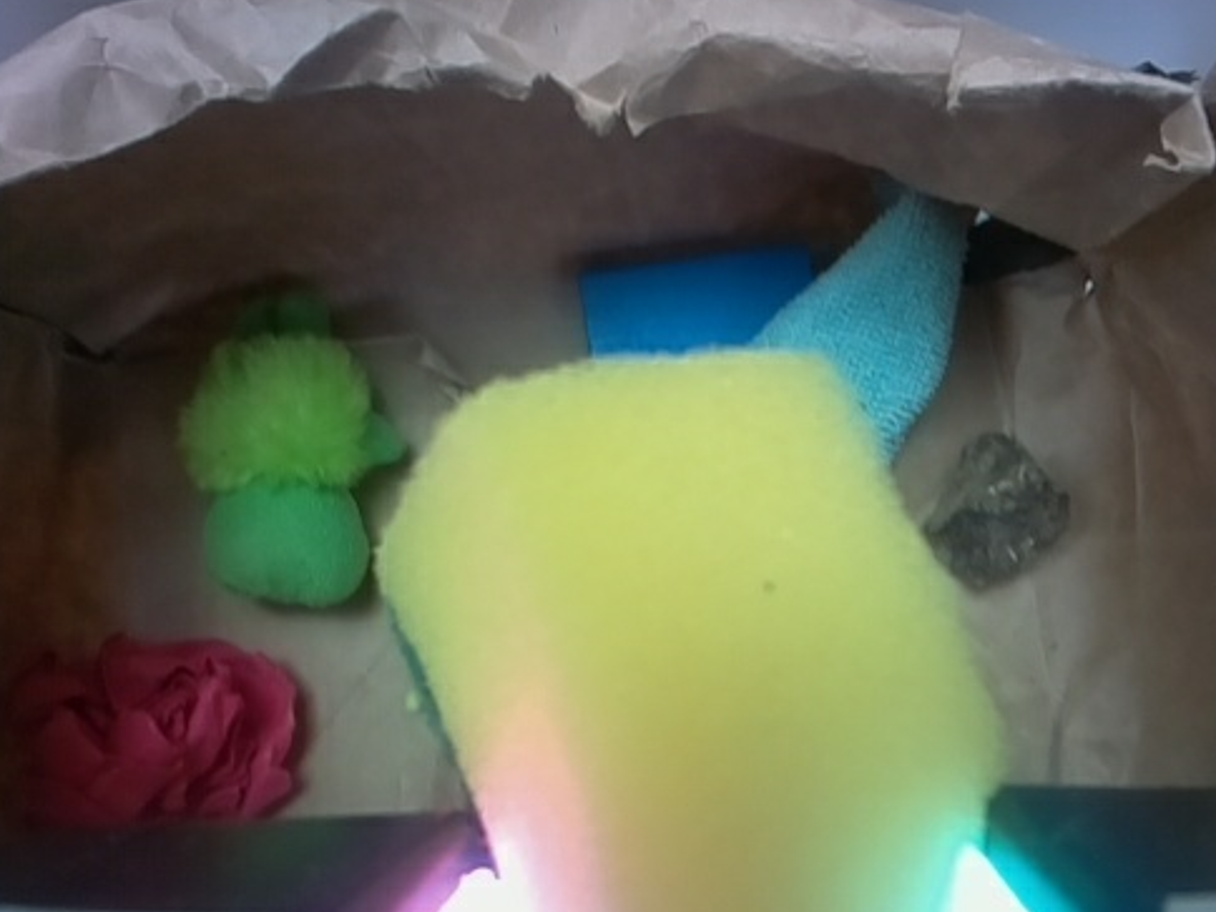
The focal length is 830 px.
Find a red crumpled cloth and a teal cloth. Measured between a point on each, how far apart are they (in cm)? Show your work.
Red crumpled cloth: pixel (159, 727), depth ≈ 18.3 cm
Teal cloth: pixel (893, 300), depth ≈ 20.1 cm
Offset across the image ≈ 19.8 cm
Depth offset = 20.1 - 18.3 = 1.8 cm
Straight-line distance = √(offset across the image² + depth offset²) = √(19.8² + 1.8²) = 19.9 cm
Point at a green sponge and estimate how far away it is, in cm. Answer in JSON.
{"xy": [292, 476], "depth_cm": 19.3}
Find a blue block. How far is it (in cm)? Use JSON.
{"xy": [692, 295], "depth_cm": 22.1}
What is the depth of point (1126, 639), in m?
0.23
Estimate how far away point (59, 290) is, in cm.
16.9
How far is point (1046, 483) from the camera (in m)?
0.21
